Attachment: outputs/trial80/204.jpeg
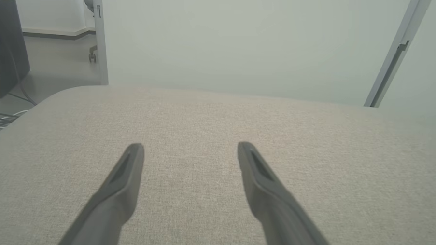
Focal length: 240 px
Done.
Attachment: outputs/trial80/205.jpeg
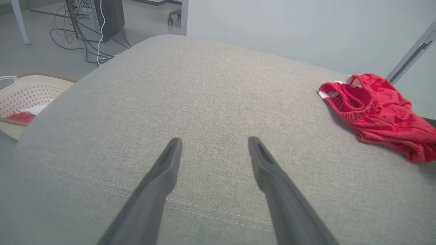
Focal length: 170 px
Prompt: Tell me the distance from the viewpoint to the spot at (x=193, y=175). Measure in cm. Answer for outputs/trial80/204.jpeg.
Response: About 28.8 cm.

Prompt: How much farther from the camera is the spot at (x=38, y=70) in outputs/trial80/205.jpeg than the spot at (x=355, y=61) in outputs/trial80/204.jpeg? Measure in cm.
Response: 14.2 cm.

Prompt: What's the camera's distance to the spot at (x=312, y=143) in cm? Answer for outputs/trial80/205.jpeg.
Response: About 23.2 cm.

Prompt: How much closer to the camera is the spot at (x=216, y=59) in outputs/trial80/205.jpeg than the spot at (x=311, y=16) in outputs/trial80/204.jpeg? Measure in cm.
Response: 37.6 cm.

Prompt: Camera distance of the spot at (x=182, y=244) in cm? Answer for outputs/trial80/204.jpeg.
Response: About 21.8 cm.

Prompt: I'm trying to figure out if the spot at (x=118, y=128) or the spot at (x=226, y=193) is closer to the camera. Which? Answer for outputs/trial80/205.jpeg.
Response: The spot at (x=226, y=193).

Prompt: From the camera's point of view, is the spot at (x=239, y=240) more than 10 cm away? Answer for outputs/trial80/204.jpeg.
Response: Yep.

